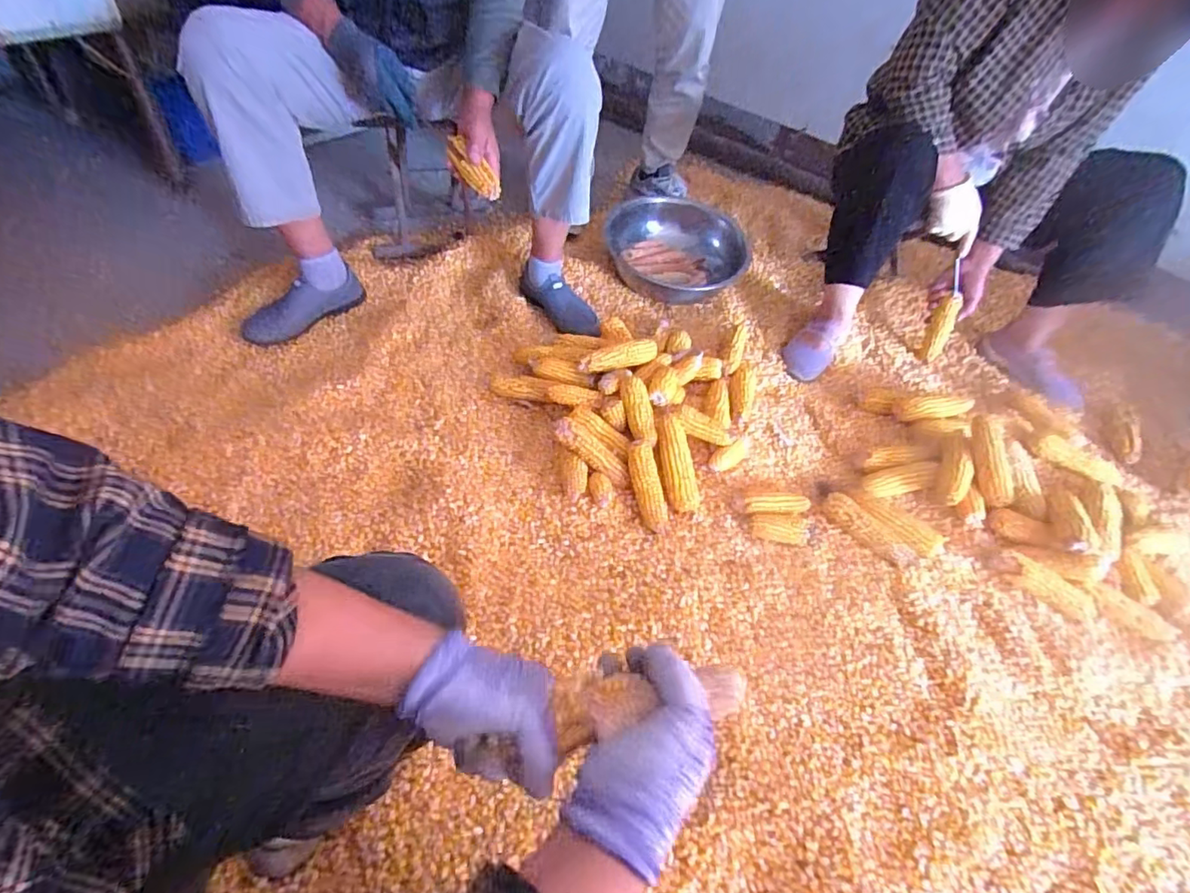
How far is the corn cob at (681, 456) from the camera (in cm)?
95.6
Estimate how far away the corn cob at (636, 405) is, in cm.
98.3
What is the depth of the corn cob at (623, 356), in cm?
109.0
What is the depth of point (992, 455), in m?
0.955
